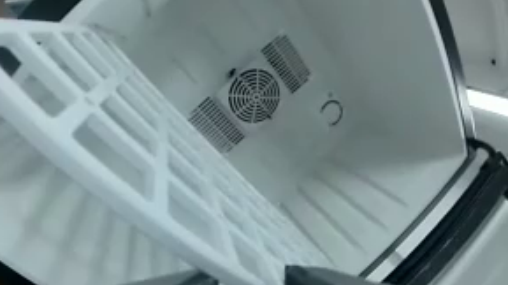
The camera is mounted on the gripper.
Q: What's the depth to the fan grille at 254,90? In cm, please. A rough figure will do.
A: 38
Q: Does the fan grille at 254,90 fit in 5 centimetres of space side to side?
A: no
